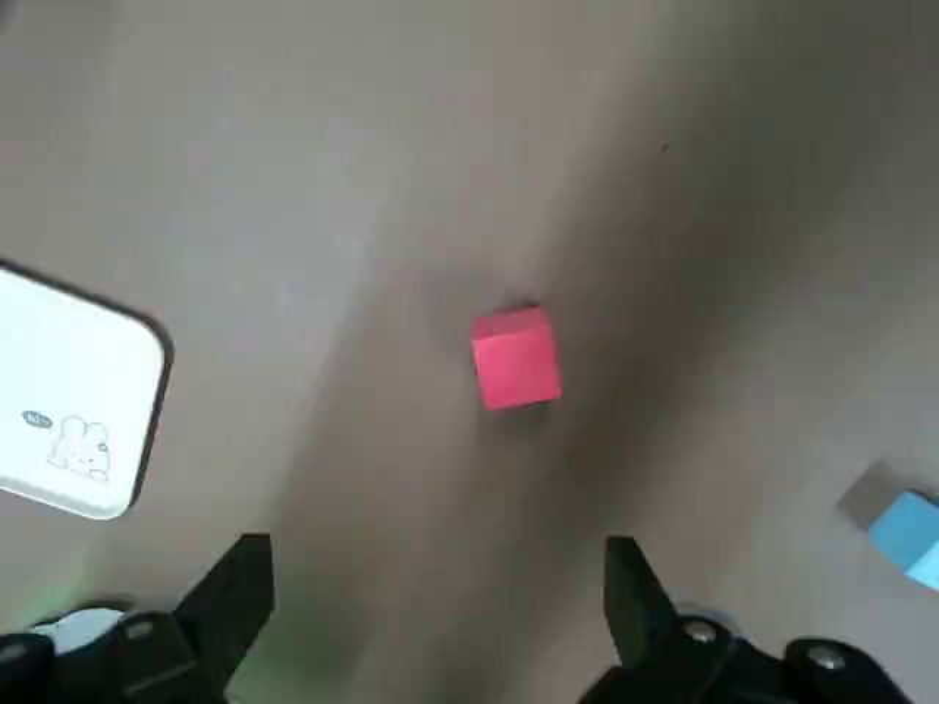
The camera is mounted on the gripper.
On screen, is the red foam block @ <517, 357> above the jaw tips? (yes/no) Yes
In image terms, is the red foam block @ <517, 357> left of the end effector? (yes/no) No
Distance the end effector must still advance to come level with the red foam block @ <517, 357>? 27.5 cm
